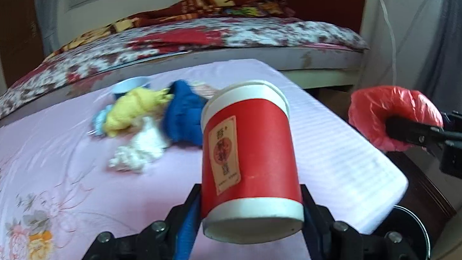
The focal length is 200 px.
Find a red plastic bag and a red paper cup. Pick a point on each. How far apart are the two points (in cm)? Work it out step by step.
Red plastic bag: at (372, 106), depth ≈ 13.1 cm
Red paper cup: at (251, 199), depth ≈ 7.9 cm
Offset across the image ≈ 10.9 cm
Depth offset = 13.1 - 7.9 = 5.2 cm
Total distance = √(offset across the image² + depth offset²) = √(10.9² + 5.2²) = 12.1 cm
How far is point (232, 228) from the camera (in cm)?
8.5
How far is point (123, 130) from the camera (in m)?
0.286
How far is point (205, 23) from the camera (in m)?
0.787
